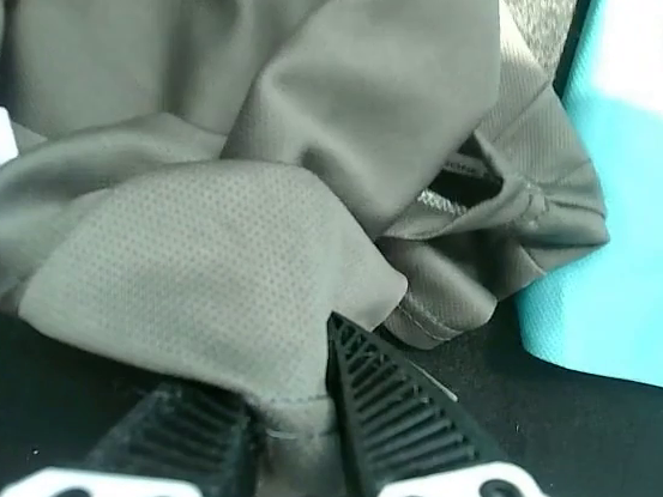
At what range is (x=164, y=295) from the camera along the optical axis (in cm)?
9.9

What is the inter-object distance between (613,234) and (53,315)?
0.163 metres

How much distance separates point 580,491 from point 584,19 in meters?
0.183

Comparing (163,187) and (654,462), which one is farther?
(654,462)

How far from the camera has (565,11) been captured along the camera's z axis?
191 mm

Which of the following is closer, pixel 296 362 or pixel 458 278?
pixel 296 362

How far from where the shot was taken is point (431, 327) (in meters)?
0.177

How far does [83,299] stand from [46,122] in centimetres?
9.3

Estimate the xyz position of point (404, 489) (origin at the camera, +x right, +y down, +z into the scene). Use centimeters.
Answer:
(1.0, 3.4, 7.7)

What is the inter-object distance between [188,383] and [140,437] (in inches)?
0.57

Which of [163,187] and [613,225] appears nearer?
[163,187]

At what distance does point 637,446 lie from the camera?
0.743 feet

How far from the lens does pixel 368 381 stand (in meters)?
0.103

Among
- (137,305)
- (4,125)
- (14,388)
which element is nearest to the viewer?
(137,305)

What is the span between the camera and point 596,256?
0.586 ft

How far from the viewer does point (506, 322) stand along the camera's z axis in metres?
0.211

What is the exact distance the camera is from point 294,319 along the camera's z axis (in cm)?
10.4

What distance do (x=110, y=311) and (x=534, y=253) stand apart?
129mm

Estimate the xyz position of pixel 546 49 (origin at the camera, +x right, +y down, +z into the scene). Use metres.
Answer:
(0.075, -0.070, 0.192)

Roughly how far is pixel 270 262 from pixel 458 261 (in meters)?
0.088

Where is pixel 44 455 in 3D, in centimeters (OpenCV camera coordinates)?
(-10.2, 7.4, 19.5)

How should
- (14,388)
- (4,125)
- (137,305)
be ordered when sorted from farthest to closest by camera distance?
1. (14,388)
2. (4,125)
3. (137,305)

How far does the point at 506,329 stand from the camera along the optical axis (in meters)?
0.211
